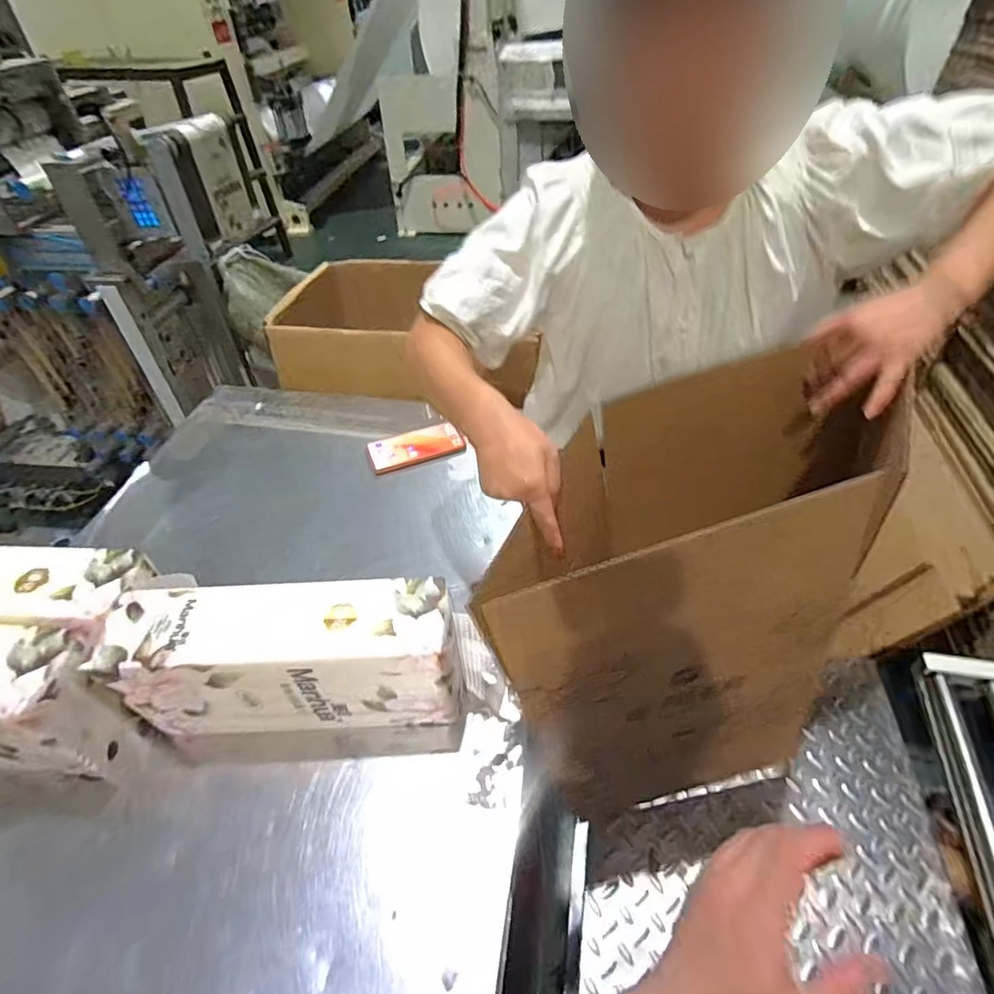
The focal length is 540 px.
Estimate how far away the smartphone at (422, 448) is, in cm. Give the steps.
Edge pixels: (369, 462), (462, 436)
Actual size across the view ≈ 16.4 cm
Apparent size = √((462 - 369)² + (462 - 436)²) = 97 px
Distance from the camera = focal length × actual size / apparent size = 540 × 16.4 / 97 = 91.3 cm
